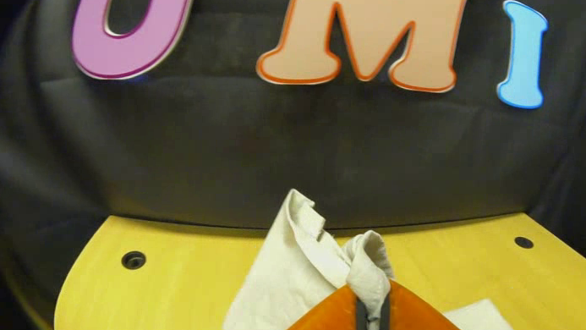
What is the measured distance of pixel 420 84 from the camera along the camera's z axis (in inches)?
15.10

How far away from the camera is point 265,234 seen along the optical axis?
20.50 inches

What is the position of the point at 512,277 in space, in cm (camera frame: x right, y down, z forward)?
(38.8, 24.9, 34.1)

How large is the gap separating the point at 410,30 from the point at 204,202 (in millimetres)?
473

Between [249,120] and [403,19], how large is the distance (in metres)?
0.288

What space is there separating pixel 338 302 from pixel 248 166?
34.5 cm

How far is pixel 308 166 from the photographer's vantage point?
441mm

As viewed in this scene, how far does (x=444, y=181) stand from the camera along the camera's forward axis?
0.475m

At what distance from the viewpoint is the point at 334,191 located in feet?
1.549

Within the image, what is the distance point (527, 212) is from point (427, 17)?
69.9cm

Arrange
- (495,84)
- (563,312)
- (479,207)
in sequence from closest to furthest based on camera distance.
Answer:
(563,312)
(495,84)
(479,207)

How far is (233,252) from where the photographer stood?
1.523ft

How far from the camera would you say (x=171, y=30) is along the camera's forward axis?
0.308 metres

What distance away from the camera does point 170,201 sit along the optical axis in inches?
18.47

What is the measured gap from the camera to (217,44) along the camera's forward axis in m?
0.330

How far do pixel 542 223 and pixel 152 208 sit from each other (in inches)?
41.88

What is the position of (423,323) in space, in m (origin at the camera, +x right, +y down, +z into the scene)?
(0.046, 0.073, 0.082)

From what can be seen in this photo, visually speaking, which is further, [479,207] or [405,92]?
[479,207]

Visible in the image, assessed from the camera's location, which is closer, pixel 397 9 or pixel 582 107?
pixel 397 9

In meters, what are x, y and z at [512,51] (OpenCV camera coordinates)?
(0.419, -0.275, 0.368)

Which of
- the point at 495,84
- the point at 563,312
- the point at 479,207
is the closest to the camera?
the point at 563,312

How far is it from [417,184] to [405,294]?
41.3cm

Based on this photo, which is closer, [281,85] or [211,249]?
[281,85]
